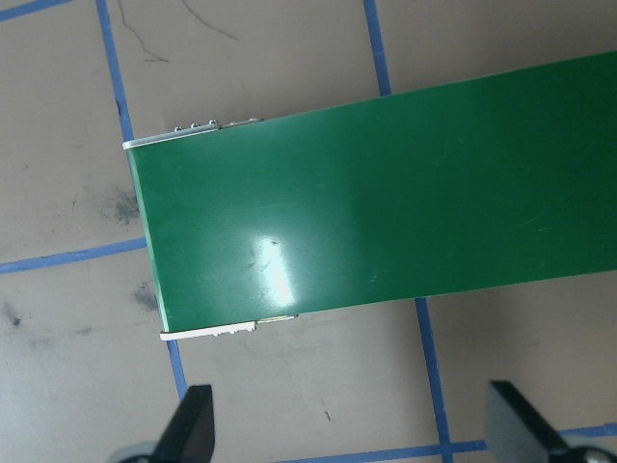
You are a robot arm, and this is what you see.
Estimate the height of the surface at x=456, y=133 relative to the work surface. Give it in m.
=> roughly 0.060 m
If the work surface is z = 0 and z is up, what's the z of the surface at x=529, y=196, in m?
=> roughly 0.058 m
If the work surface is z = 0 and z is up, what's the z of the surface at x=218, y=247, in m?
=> roughly 0.064 m
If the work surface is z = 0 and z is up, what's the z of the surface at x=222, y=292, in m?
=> roughly 0.065 m
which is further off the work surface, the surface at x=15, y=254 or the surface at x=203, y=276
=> the surface at x=203, y=276
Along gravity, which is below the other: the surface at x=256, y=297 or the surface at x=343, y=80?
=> the surface at x=343, y=80
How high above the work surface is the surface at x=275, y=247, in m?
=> roughly 0.063 m
